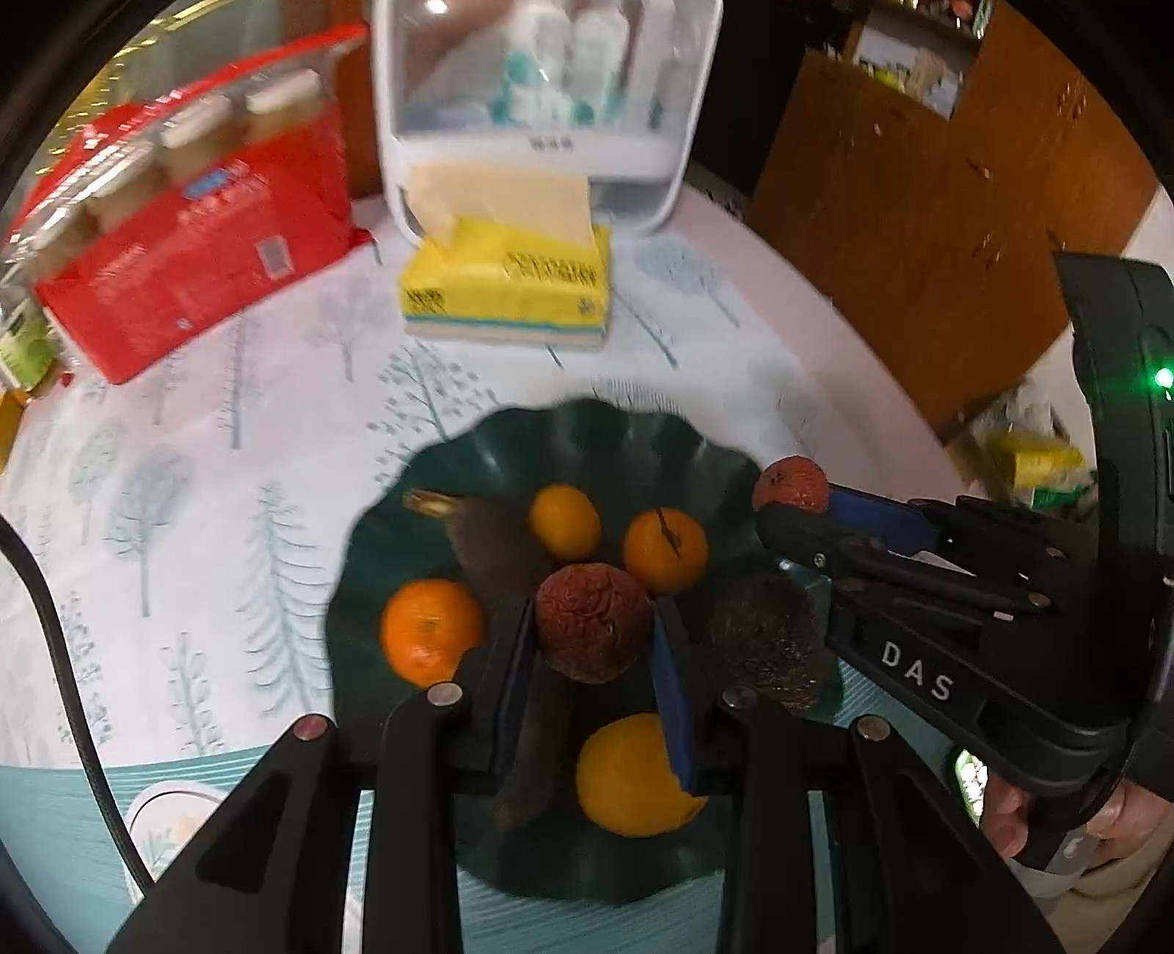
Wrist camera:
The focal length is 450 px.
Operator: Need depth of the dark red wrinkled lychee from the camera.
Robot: roughly 10.1 cm
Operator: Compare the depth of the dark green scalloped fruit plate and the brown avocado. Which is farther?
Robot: the dark green scalloped fruit plate
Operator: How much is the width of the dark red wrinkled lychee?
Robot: roughly 2.8 cm
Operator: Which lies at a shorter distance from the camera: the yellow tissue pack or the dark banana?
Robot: the dark banana
